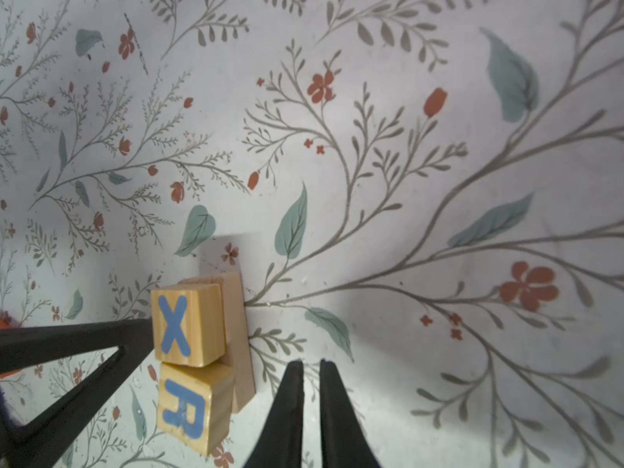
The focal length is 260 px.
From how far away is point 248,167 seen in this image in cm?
13.1

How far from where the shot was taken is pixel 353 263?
112 mm

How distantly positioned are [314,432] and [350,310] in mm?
57

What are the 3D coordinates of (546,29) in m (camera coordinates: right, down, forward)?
(0.077, -0.063, 0.084)

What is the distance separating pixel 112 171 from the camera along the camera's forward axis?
17.3 cm

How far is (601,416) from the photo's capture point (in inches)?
3.25

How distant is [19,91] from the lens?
220 mm

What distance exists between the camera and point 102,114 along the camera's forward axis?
0.177 metres

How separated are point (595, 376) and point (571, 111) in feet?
0.257

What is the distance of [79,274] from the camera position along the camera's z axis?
0.628ft

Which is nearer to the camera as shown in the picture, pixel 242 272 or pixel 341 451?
pixel 341 451

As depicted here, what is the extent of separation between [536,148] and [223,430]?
0.156 meters

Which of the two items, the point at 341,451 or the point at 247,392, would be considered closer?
the point at 341,451

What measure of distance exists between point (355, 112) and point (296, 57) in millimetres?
39

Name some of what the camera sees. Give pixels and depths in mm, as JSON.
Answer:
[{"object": "flat plain block", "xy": [241, 344], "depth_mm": 128}]

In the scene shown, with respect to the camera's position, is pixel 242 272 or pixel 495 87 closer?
pixel 495 87

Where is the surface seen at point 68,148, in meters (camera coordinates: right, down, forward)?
(-0.182, -0.060, 0.194)

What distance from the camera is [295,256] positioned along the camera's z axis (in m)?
0.122
